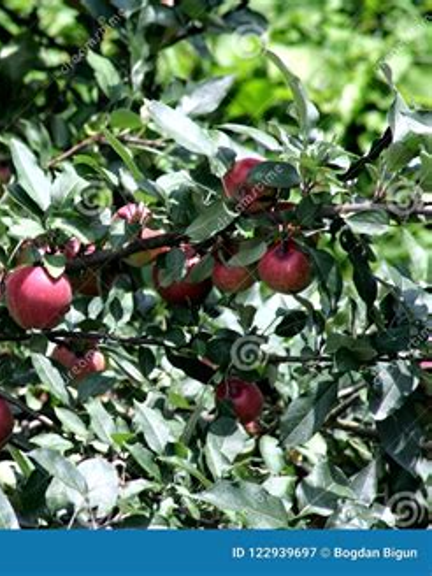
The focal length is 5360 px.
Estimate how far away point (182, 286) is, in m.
5.81
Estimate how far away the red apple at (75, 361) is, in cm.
591.9
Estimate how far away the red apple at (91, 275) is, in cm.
576.3
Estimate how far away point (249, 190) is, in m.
5.62
